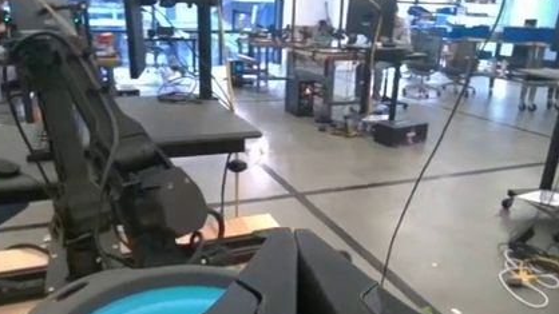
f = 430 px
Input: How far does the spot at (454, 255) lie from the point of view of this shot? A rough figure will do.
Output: It's roughly 253 cm from the lens.
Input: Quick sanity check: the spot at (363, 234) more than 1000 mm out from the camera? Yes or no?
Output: yes
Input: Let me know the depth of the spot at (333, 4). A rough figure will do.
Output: 573 cm.
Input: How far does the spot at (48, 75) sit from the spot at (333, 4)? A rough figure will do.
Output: I'd say 553 cm.
